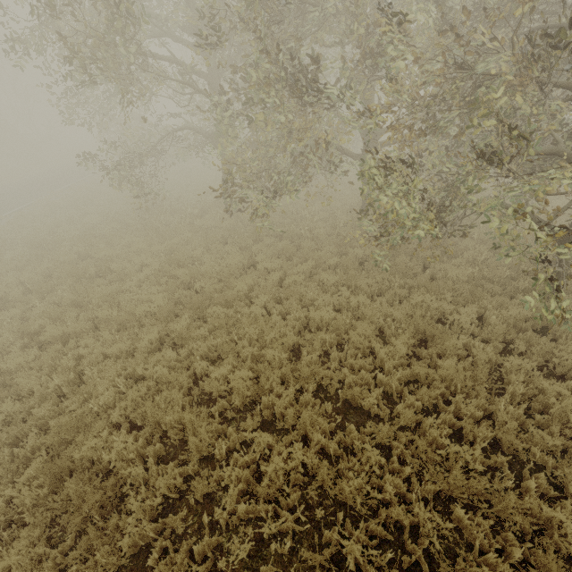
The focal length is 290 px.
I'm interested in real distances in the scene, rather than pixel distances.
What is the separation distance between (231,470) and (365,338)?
415 cm

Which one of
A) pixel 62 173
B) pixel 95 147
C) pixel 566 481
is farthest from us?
pixel 95 147

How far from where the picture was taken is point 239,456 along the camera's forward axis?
15.6ft

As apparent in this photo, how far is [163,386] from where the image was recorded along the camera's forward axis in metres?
6.18

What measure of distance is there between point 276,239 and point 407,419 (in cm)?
856

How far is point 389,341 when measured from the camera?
7039 millimetres

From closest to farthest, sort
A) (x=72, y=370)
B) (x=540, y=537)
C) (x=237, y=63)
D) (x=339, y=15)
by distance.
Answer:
(x=540, y=537) → (x=72, y=370) → (x=339, y=15) → (x=237, y=63)

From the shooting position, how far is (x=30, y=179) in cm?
2645

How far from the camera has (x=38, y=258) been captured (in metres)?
12.3

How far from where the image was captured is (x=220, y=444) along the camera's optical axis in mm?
5086

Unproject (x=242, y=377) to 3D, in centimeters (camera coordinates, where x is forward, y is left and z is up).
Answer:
(607, 92, -195)

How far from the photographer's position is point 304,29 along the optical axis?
8023 mm

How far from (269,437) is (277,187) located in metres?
8.30

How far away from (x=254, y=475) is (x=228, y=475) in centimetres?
47

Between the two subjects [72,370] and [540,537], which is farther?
[72,370]

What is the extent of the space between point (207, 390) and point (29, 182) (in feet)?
98.7

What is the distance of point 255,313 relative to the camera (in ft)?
27.0

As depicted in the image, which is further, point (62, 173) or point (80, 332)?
point (62, 173)

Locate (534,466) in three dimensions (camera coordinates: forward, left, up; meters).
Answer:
(4.64, -4.04, -2.92)

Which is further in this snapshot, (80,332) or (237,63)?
(237,63)

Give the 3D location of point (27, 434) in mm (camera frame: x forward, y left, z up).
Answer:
(5316, 4810, -2766)

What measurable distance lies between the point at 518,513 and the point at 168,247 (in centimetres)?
1235

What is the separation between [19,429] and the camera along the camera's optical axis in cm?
551
